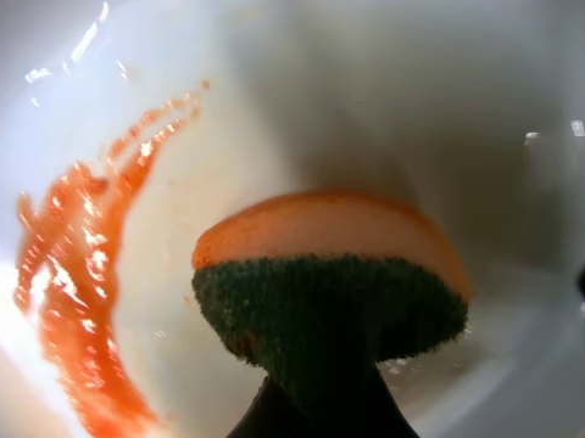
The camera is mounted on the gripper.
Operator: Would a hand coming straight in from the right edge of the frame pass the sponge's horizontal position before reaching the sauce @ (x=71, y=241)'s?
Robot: Yes.
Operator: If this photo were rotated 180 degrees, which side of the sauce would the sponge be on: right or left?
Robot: Left.
